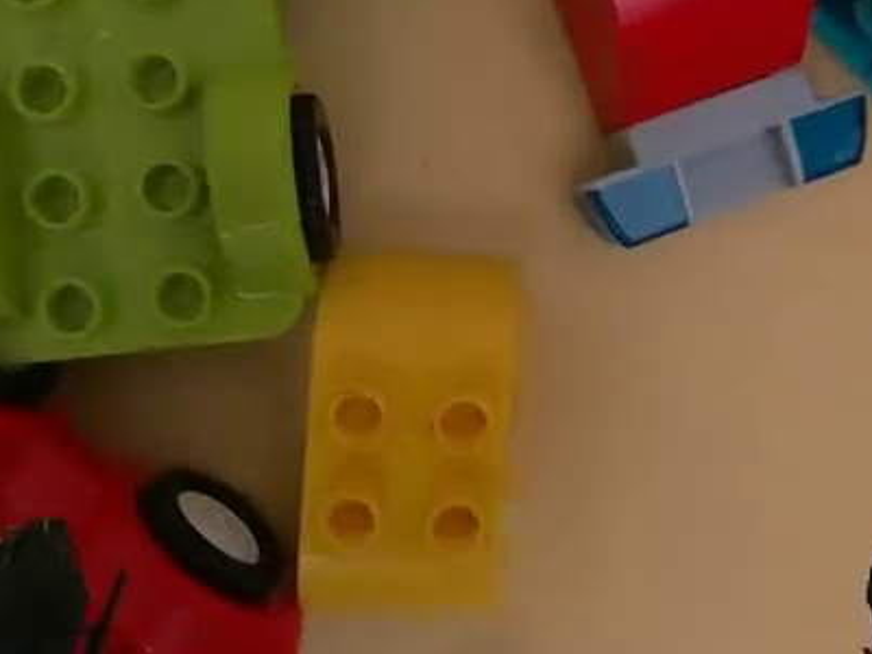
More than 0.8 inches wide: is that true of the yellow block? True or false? True.
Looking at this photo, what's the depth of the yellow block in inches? 5 inches.
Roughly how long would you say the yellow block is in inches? 2 inches.
